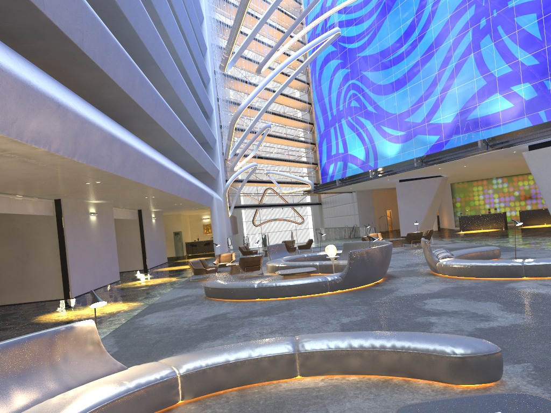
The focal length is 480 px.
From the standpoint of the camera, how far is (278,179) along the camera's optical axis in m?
53.1

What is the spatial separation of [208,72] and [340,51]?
36.1ft

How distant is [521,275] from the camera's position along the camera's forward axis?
10847 mm

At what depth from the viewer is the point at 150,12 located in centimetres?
2118

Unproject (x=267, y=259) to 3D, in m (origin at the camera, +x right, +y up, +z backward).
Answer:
(-0.44, -1.96, -25.42)

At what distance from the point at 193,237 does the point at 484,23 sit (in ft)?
96.8

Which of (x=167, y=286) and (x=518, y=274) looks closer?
(x=518, y=274)

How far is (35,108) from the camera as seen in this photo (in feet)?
23.8

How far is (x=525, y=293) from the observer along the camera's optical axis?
364 inches

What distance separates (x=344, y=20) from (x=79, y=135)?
31405 millimetres

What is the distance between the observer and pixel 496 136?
2088 cm

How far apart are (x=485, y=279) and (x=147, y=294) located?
1000cm

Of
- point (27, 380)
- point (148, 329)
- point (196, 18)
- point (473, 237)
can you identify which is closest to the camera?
point (27, 380)

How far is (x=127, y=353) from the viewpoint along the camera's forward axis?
25.2ft

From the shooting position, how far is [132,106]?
58.1 feet

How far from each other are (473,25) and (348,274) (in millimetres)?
18276

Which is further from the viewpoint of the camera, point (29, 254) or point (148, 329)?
point (29, 254)

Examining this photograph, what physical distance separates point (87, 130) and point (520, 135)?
1745 cm

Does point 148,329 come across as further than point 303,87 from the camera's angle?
No

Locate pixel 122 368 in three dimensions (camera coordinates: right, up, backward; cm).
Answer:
(-167, -159, -523)

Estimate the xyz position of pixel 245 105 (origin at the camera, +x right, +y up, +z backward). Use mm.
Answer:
(-1521, 5995, -24287)

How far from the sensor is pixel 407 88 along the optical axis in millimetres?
29310

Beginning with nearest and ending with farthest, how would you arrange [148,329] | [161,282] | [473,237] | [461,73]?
[148,329] → [161,282] → [461,73] → [473,237]
